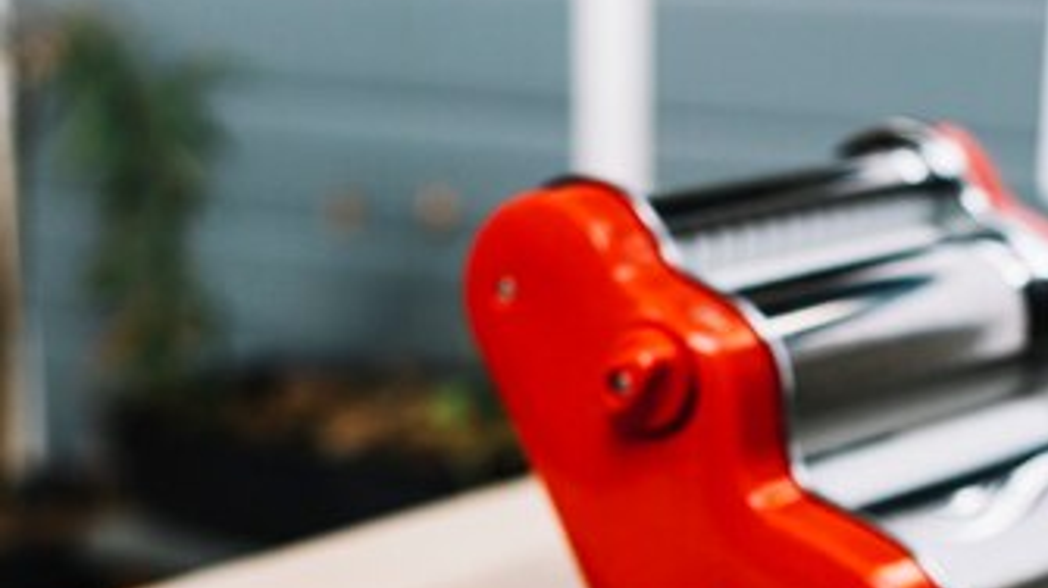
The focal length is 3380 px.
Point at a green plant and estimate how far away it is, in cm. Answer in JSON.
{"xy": [139, 189], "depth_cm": 251.8}
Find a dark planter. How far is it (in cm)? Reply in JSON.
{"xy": [305, 448], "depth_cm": 229.2}
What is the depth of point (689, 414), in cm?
109.1
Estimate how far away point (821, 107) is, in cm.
210.3
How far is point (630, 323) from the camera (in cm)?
109.6
